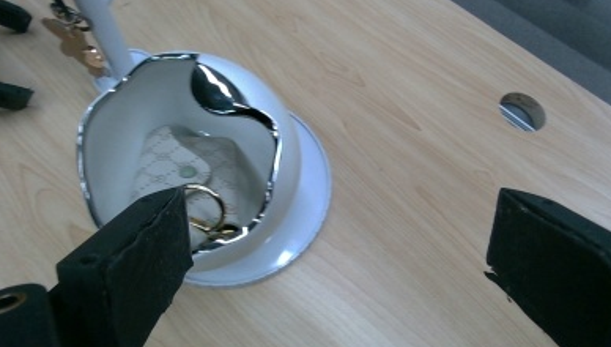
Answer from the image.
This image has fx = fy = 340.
Q1. Who's farther from the camera here, the surface at (443, 103) or the surface at (503, 18)? Tell me briefly.
A1. Farther: the surface at (503, 18)

Q2. How far is the surface at (529, 128) from me, looking through this camera? Answer in a sentence.
A2. It's about 349 millimetres away.

Q3. What's the depth to the surface at (345, 309)? Tell me briefly.
A3. About 254 millimetres from the camera.

Q4. What depth would a depth sensor at the camera report for the surface at (463, 57)? Answer in a sentence.
A4. That's 383 millimetres.

Q5. Looking at this photo, what's the depth of the surface at (333, 54)? Tell me briefly.
A5. Close to 366 millimetres.

Q6. What distance separates the surface at (60, 207) from the camera? Tell me briefly.
A6. Somewhere near 269 millimetres.

Q7. How far are the surface at (503, 18) and the surface at (443, 103) from each other? Tell me briefly.
A7. Roughly 1277 millimetres in a straight line.

